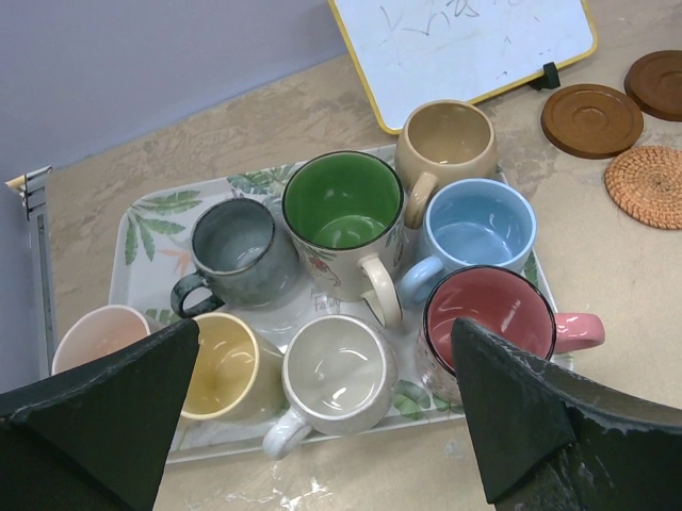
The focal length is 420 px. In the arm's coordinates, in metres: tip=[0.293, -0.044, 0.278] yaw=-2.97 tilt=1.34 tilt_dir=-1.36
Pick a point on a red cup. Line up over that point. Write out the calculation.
Red cup: pixel (491, 295)
Spot straight below the gripper: (367, 410)
Error right in the picture ~ 0.098 m
Error up in the picture ~ 0.078 m
Picture right, in the arm's axes = (cos(yaw), sin(yaw)) = (cos(-2.97), sin(-2.97)) = (-0.985, -0.171)
Picture up, in the arm's axes = (-sin(yaw), cos(yaw)) = (0.171, -0.985)
Move = error right * picture right + error up * picture up = 0.098 * (-0.985, -0.171) + 0.078 * (0.171, -0.985) = (-0.083, -0.094) m
New position = tip + move = (0.293, -0.044) + (-0.083, -0.094) = (0.210, -0.138) m
Distance to move = sqrt((-0.083)**2 + (-0.094)**2) = 0.125 m
Already lined up (within 0.02 m)? 0.125 >= 0.02, so no
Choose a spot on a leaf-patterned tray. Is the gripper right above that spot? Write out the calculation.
Leaf-patterned tray: pixel (152, 258)
Spot straight below the gripper: (367, 410)
Error right in the picture ~ -0.250 m
Error up in the picture ~ 0.184 m
Picture right, in the arm's axes = (cos(yaw), sin(yaw)) = (cos(-2.97), sin(-2.97)) = (-0.985, -0.171)
Picture up, in the arm's axes = (-sin(yaw), cos(yaw)) = (0.171, -0.985)
Move = error right * picture right + error up * picture up = -0.250 * (-0.985, -0.171) + 0.184 * (0.171, -0.985) = (0.278, -0.138) m
New position = tip + move = (0.293, -0.044) + (0.278, -0.138) = (0.571, -0.182) m
Distance to move = sqrt(0.278**2 + (-0.138)**2) = 0.310 m
Lined up (within 0.02 m)? 0.310 >= 0.02, so no
